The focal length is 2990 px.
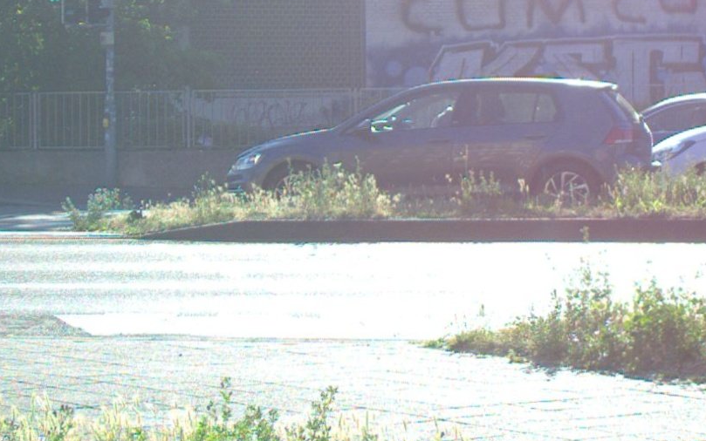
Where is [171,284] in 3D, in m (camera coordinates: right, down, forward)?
(-1.30, 0.46, 21.50)

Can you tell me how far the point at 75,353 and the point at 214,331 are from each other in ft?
5.29

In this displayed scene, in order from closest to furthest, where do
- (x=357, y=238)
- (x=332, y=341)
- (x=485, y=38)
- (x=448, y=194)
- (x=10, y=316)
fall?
(x=332, y=341) → (x=10, y=316) → (x=357, y=238) → (x=448, y=194) → (x=485, y=38)

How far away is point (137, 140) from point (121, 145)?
692 millimetres

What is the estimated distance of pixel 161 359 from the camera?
16439 mm

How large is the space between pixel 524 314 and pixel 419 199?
810 cm

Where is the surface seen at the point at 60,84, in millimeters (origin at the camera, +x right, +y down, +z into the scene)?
(-4326, -1985, 44055)

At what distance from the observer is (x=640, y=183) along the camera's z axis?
28.3 m

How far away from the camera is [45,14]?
1772 inches

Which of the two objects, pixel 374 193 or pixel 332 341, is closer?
pixel 332 341

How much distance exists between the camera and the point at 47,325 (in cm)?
1864

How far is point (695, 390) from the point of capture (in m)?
14.6

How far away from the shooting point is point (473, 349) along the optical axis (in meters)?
16.9

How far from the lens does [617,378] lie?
15182 mm

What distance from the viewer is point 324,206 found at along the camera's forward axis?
1041 inches

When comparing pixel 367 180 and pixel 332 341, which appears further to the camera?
pixel 367 180

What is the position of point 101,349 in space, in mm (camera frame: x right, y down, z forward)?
(-1430, 730, 17003)

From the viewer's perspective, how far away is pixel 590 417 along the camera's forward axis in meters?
13.4

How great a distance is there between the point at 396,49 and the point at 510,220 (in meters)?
27.2

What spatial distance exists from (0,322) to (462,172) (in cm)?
1051

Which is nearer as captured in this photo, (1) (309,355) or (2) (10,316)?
(1) (309,355)

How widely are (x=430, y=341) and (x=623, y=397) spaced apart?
3602 mm

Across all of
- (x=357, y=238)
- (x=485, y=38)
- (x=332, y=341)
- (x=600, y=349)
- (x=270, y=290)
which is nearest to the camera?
(x=600, y=349)
